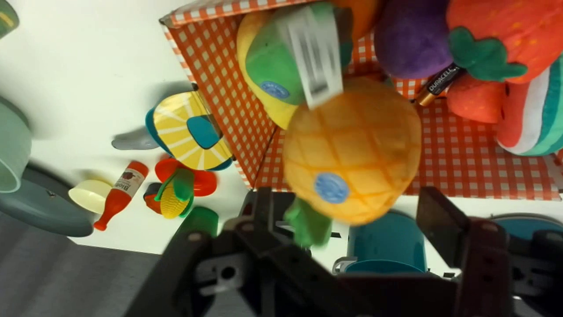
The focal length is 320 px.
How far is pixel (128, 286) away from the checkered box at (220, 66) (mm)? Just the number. 1185
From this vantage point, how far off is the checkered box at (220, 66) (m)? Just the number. 0.254
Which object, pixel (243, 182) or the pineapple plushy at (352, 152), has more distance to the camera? pixel (243, 182)
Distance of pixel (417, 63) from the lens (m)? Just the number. 0.217
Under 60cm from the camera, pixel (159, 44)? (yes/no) yes
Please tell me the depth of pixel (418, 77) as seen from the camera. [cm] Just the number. 22.9
